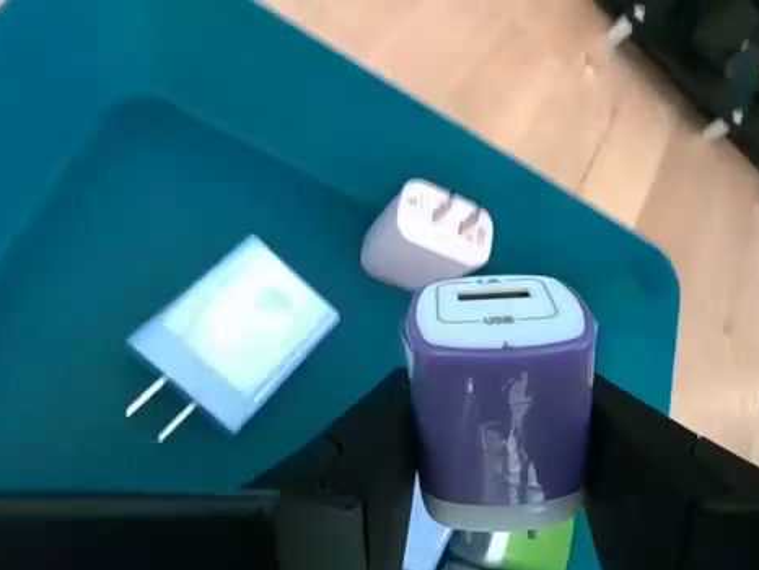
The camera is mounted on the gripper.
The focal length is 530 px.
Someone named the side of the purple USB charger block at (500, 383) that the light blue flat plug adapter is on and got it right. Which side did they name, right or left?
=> left
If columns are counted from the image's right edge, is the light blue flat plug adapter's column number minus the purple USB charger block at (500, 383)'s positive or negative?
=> positive
